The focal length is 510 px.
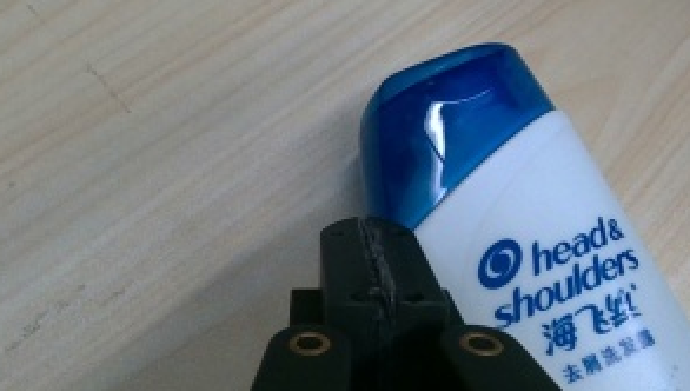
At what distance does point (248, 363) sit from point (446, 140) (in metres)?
0.068

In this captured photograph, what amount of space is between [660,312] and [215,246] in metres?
0.097

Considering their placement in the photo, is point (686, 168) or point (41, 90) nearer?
point (41, 90)

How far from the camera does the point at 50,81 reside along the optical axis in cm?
13.4

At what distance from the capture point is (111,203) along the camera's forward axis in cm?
12.5

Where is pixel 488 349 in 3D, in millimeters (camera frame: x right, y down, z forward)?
(20, 22, 72)

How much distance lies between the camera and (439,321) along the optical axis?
7.6 cm

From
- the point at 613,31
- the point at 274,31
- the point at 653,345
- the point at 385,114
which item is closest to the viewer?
the point at 653,345

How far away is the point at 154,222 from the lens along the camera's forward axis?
125 mm

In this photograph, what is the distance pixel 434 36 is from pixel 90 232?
0.370 ft

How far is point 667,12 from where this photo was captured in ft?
0.586

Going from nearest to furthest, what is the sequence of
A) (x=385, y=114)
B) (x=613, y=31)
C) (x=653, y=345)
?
(x=653, y=345) < (x=385, y=114) < (x=613, y=31)

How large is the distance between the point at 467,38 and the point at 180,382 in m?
0.127

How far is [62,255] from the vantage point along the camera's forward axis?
119mm

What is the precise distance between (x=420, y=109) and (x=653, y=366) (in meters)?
0.068

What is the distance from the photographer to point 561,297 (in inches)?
3.85

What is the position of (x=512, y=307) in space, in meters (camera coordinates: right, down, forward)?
(0.032, 0.022, 0.099)

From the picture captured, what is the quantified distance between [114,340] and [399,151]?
0.257 feet

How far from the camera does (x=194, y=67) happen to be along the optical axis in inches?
5.62

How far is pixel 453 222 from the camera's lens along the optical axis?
0.106m

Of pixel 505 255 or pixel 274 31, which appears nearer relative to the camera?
pixel 505 255

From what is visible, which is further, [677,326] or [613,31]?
[613,31]

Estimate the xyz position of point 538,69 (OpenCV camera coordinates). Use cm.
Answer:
(5.9, -3.8, 16.2)
